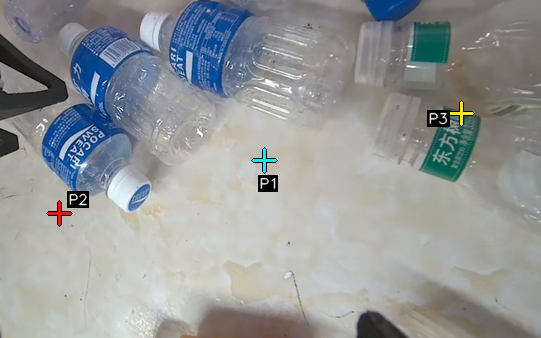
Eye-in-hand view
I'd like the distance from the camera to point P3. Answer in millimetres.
244
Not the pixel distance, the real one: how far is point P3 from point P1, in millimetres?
128
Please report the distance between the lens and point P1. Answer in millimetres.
299
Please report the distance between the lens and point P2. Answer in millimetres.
323
